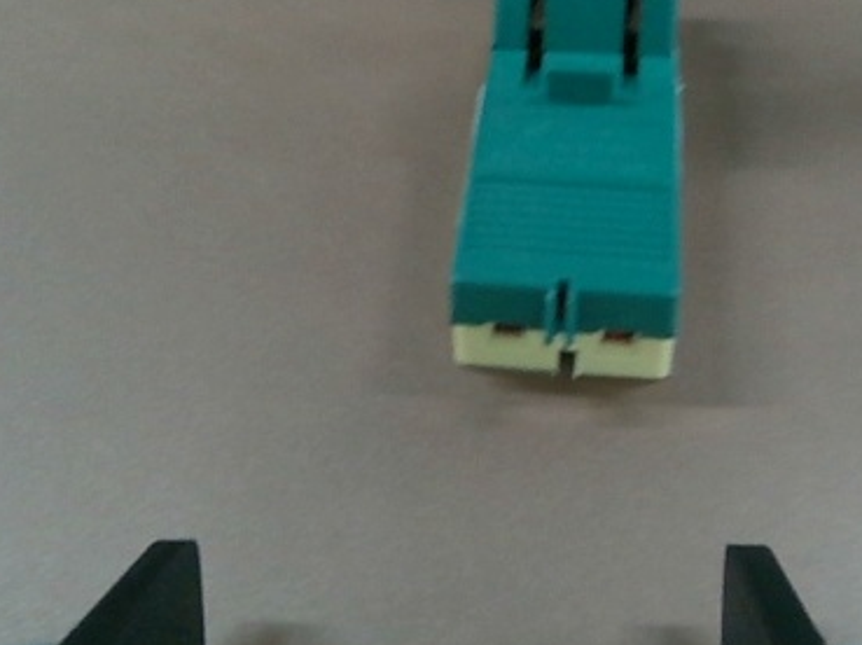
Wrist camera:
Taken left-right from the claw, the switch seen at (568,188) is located 2.0 centimetres to the right.
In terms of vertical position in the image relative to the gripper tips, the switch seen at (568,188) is further up.
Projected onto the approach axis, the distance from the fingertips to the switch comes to 2.5 centimetres.
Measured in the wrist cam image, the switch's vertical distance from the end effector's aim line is 7.4 centimetres up.
